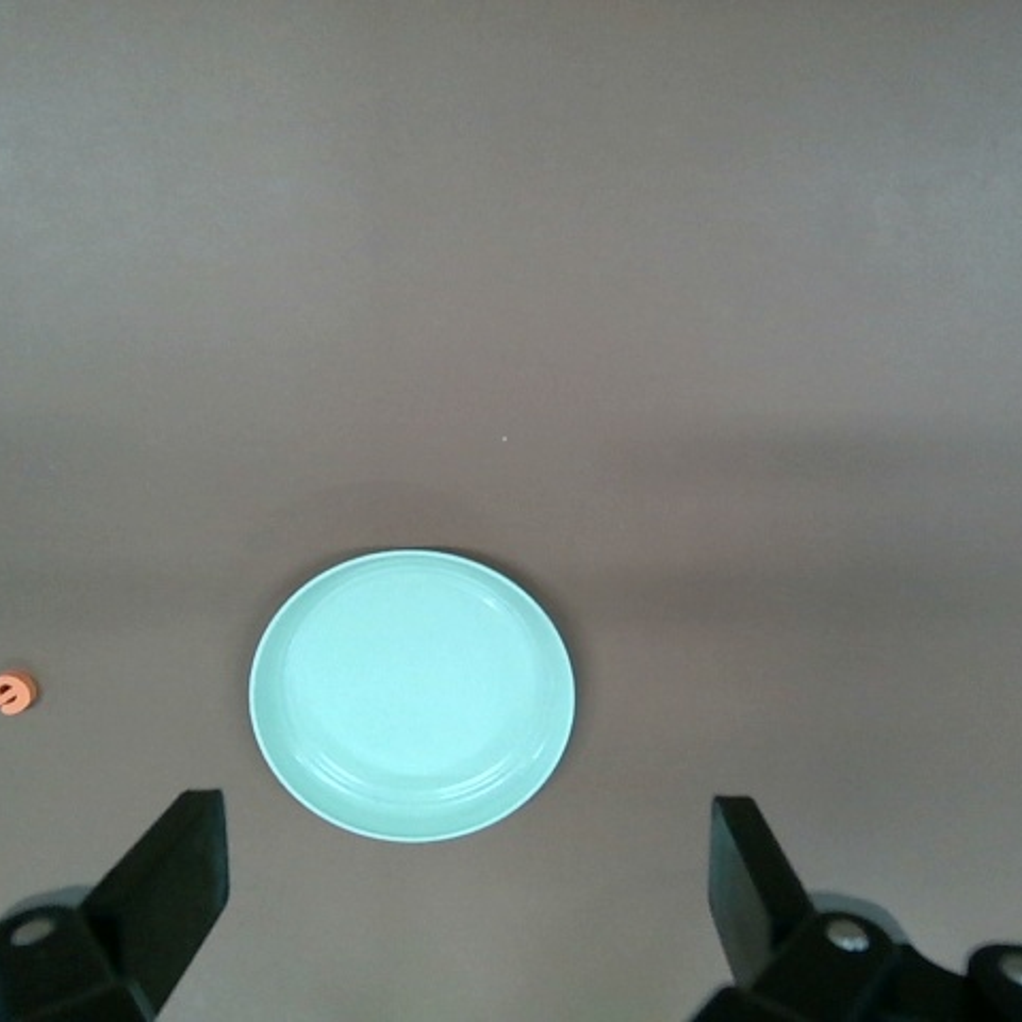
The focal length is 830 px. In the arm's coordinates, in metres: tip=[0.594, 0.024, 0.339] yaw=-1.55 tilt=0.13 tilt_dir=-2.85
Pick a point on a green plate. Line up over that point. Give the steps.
Green plate: pixel (411, 695)
Where the gripper would land: (485, 479)
Offset right in the picture ≈ -0.051 m
Offset up in the picture ≈ -0.139 m
Picture right, in the arm's axes = (cos(yaw), sin(yaw)) = (cos(-1.55), sin(-1.55)) = (0.021, -1.000)
Picture up, in the arm's axes = (-sin(yaw), cos(yaw)) = (1.000, 0.021)
Move = offset right * picture right + offset up * picture up = -0.051 * (0.021, -1.000) + (-0.139) * (1.000, 0.021) = (-0.140, 0.048) m
New position = tip + move = (0.594, 0.024) + (-0.140, 0.048) = (0.454, 0.072) m
Distance to move = sqrt((-0.140)^2 + 0.048^2) = 0.148 m
Lined up before the move (within 0.02 m)? 0.148 >= 0.02, so no
